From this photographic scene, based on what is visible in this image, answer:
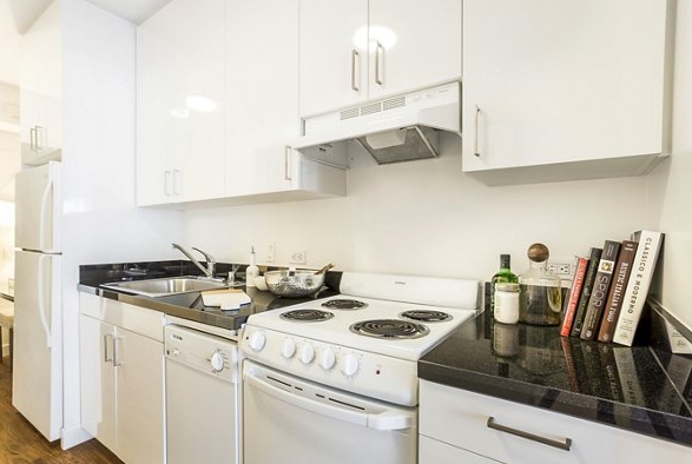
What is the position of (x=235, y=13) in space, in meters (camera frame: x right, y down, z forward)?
(-0.54, -1.07, 1.73)

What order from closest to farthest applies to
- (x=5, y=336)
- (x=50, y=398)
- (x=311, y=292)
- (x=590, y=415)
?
(x=590, y=415) < (x=311, y=292) < (x=50, y=398) < (x=5, y=336)

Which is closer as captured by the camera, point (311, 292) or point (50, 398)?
point (311, 292)

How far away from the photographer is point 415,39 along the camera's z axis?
120 centimetres

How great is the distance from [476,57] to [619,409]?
0.96m

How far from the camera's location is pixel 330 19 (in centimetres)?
139

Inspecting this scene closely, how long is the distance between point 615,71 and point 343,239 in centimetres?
121

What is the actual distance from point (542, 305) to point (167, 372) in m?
1.46

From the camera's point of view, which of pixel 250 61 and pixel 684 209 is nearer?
pixel 684 209

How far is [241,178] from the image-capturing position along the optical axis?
171 centimetres

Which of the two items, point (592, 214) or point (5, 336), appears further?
point (5, 336)

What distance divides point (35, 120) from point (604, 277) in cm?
306

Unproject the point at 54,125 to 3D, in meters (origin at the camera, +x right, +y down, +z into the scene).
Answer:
(-1.68, -0.61, 2.05)

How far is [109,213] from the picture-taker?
86.2 inches

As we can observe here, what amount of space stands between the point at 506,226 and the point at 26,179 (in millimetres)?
2682

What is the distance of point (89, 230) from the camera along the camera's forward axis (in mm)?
2091

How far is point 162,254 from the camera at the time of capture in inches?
97.7

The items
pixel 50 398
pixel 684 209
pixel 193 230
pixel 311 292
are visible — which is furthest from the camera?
pixel 193 230

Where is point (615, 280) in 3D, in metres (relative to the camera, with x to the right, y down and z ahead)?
(0.74, 0.13, 0.97)

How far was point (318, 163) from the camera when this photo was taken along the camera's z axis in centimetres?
160

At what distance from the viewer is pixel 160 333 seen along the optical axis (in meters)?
1.49

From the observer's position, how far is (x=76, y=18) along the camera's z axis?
2.06 meters

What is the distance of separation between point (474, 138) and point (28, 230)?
255 cm
